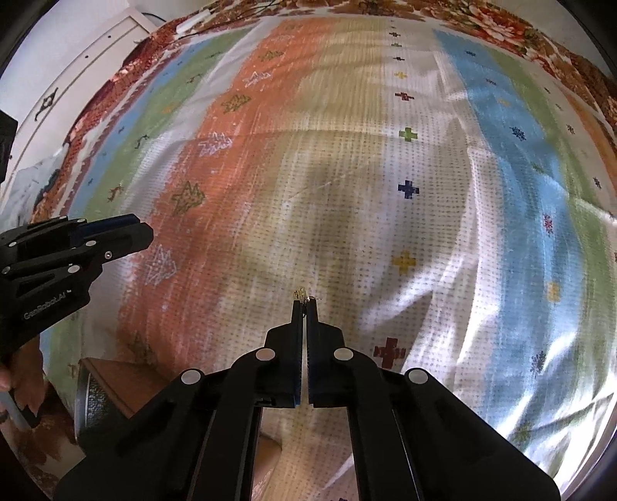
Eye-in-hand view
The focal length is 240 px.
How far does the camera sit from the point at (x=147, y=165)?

approximately 22.5 cm

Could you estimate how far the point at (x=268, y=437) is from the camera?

approximately 12.0 cm

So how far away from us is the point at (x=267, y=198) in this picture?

approximately 17.8 cm

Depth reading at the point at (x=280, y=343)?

approximately 8.7 cm

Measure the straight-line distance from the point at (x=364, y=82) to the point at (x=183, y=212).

approximately 23.1 cm

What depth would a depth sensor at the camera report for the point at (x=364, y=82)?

approximately 20.6 cm

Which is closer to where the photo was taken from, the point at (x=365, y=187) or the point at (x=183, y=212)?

the point at (x=365, y=187)

